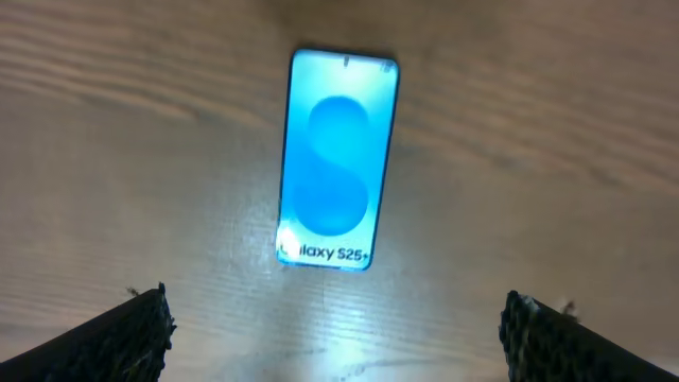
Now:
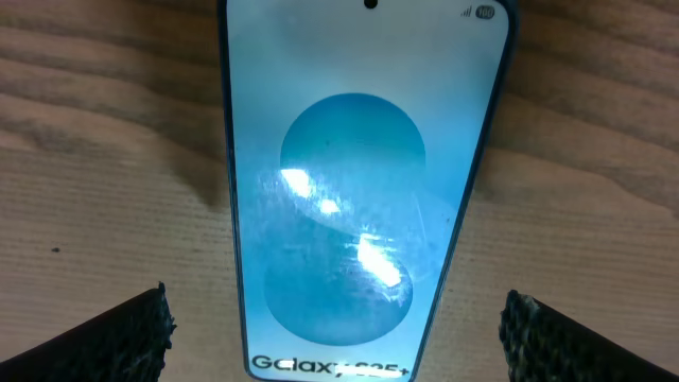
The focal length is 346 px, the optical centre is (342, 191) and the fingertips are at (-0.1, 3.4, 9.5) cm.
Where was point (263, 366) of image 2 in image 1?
[286, 252]
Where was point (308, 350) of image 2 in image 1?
[312, 239]
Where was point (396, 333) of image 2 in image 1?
[359, 229]
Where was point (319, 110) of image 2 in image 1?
[324, 105]
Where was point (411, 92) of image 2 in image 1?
[361, 99]
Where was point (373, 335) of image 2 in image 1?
[348, 228]
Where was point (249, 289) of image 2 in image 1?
[286, 194]
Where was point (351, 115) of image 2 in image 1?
[337, 107]
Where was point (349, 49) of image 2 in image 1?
[337, 80]
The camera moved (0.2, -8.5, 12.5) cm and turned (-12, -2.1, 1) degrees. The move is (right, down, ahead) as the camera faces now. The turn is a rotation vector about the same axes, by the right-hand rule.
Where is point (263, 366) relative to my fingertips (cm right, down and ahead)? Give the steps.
Same point in image 1: (286, 252)
Lens distortion: small
Corrected for the turn = (286, 252) rotated by (12, 2.1, -1) degrees = (300, 180)
Shift in y = 180 - 366 = -186 px
Pixels from centre = 180 - 191 = -11 px
Depth = (focal length * move down - pixels from centre * move ahead) / shift = (346 * (-8.5) - (-11) * 12.5) / (-186) = (-2941 - (-137.5)) / (-186) = -2803.5 / (-186) = 15.1 cm
Right of the camera = (x - centre x) * depth / focal length = (263 - 342) * 15.1 / 346 = -3.4 cm
Down from the camera = (y - centre y) * depth / focal length = (366 - 191) * 15.1 / 346 = 7.6 cm
Offset = (right, down, depth) - fingertips = (-3.4, 7.6, 15.1) - (-0.1, 3.4, 9.5) = (-3.3, 4.2, 5.6) cm
Between the fingers? no
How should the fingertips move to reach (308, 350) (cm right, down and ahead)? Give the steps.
Same point in image 1: (312, 239)
Lens distortion: small
Corrected for the turn = (312, 239) rotated by (12, 2.1, -1) degrees = (325, 167)
Shift in y = 167 - 350 = -183 px
Pixels from centre = 167 - 191 = -24 px
Depth = (focal length * move down - pixels from centre * move ahead) / shift = (346 * (-8.5) - (-24) * 12.5) / (-183) = (-2941 - (-300)) / (-183) = -2641 / (-183) = 14.4 cm
Right of the camera = (x - centre x) * depth / focal length = (308 - 342) * 14.4 / 346 = -1.4 cm
Down from the camera = (y - centre y) * depth / focal length = (350 - 191) * 14.4 / 346 = 6.6 cm
Offset = (right, down, depth) - fingertips = (-1.4, 6.6, 14.4) - (-0.1, 3.4, 9.5) = (-1.3, 3.2, 4.9) cm
Between the fingers? no
